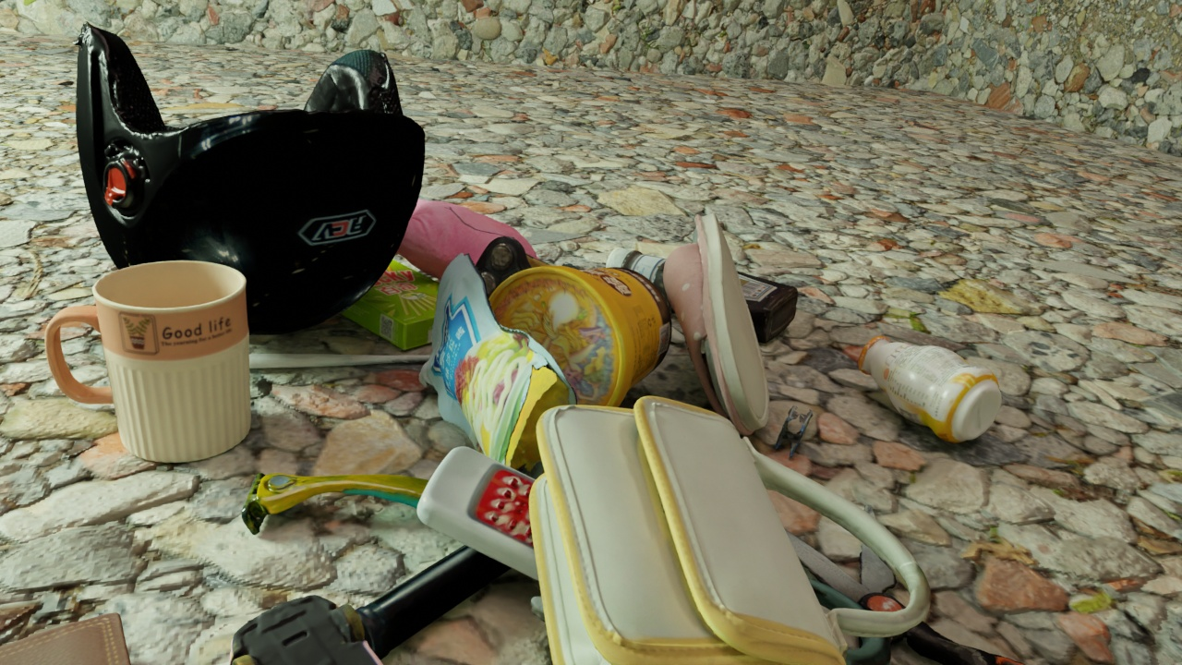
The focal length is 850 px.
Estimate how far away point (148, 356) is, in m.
0.492
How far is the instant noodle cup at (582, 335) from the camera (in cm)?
62.9
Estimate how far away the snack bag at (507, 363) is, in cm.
55.9
